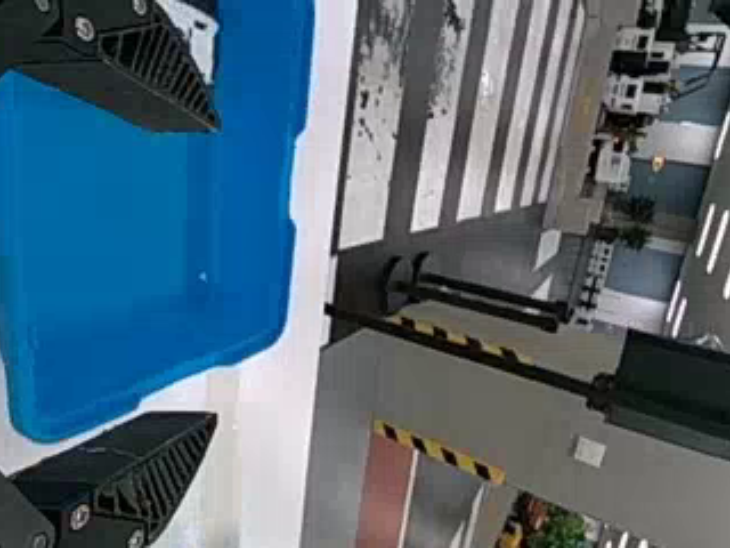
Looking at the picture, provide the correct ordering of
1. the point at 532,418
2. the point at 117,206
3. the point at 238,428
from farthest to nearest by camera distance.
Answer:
the point at 532,418 → the point at 238,428 → the point at 117,206

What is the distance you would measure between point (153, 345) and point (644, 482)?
2.472 meters

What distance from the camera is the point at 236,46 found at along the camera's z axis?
0.425 metres

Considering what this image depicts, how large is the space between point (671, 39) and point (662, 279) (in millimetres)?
5243

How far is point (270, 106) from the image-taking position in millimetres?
432

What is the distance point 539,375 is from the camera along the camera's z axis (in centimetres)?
159.7

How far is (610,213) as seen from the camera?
11.228 m

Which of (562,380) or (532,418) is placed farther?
(532,418)

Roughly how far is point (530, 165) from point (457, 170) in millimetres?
2127

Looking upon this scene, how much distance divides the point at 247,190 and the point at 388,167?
1973mm

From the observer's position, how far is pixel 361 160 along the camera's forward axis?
84.04 inches

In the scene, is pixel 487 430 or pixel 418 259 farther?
pixel 418 259

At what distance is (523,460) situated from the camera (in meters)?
2.465

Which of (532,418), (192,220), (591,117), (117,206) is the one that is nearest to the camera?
(117,206)

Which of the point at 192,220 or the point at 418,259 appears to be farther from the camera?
the point at 418,259

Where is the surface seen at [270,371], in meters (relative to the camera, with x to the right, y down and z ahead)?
(-0.114, 0.118, 0.612)

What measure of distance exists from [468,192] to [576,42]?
3.234m

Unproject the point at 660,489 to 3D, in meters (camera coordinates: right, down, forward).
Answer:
(1.348, 0.987, 2.154)

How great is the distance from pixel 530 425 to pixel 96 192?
7.988ft

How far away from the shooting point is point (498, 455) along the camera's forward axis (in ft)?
8.292

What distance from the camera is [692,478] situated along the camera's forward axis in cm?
207.7

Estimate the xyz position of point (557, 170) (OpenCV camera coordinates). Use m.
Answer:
(2.564, -1.383, 6.386)

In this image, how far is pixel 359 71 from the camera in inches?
76.63
